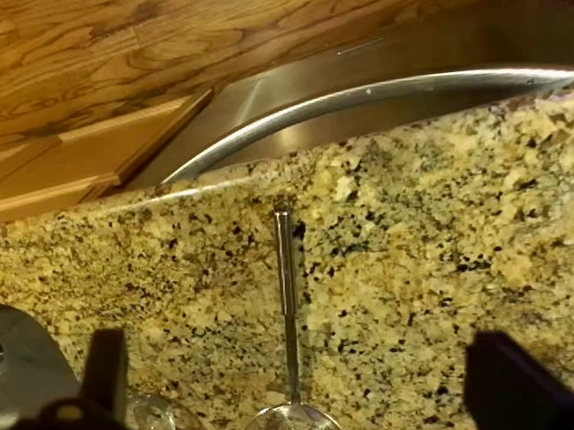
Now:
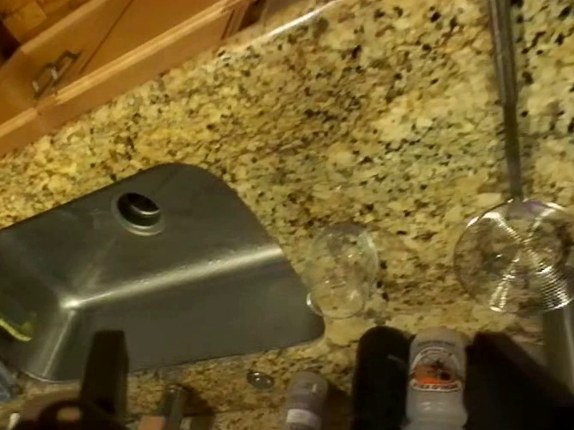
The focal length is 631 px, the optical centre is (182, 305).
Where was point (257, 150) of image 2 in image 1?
[81, 310]
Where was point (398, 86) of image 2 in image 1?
[205, 280]
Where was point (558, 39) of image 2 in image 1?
[330, 271]
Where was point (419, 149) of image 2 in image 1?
[219, 339]
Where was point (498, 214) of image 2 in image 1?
[284, 413]
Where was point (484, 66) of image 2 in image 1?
[273, 280]
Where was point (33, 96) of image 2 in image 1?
out of view
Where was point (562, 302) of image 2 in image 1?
out of view
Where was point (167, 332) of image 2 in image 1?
out of view
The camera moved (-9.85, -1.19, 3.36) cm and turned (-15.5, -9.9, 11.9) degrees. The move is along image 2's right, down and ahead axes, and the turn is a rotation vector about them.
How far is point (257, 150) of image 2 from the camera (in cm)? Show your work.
Same point in image 1: (81, 310)
Lens distortion: small
Corrected for the turn = (81, 310) rotated by (15.5, 9.9, -11.9) degrees = (175, 147)
Disparity in x = 175 - 257 = -82 px
Pixels from centre = 175 - 182 = -7 px
Depth = (focal length * move right - pixels from centre * move ahead) / disparity = (631 * (-9.85) - (-7) * 3.36) / (-82) = (-6215.35 - (-23.52)) / (-82) = -6191.83 / (-82) = 75.5 cm
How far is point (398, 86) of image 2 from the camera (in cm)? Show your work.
Same point in image 1: (205, 280)
Lens distortion: small
Corrected for the turn = (205, 280) rotated by (15.5, 9.9, -11.9) degrees = (295, 85)
Disparity in x = 295 - 398 = -103 px
Pixels from centre = 295 - 182 = 113 px
Depth = (focal length * move right - pixels from centre * move ahead) / disparity = (631 * (-9.85) - 113 * 3.36) / (-103) = (-6215.35 - 379.68) / (-103) = -6595.03 / (-103) = 64.0 cm
